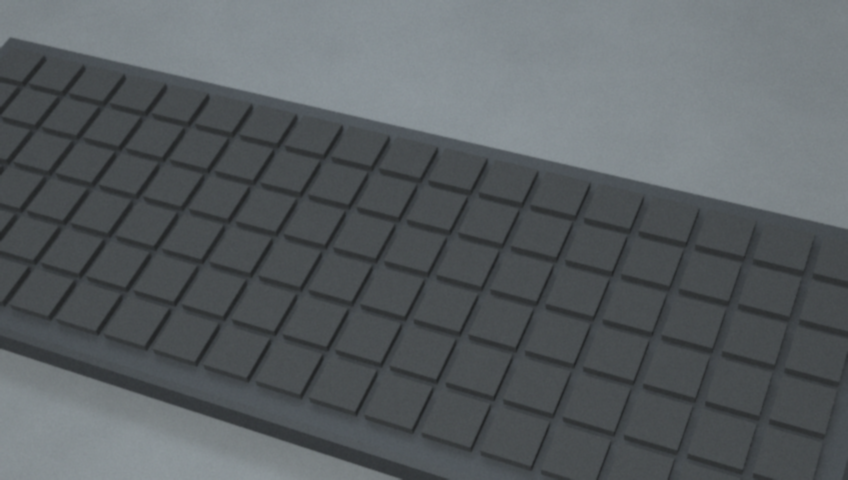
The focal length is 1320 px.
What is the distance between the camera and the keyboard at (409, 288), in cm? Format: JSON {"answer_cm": 43.0}
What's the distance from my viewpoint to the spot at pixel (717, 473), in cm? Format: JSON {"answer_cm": 37.5}
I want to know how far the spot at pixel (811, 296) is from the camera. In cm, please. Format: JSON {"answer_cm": 41.1}
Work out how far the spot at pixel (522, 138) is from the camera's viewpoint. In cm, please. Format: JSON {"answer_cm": 49.2}
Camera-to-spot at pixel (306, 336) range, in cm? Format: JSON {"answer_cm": 42.2}
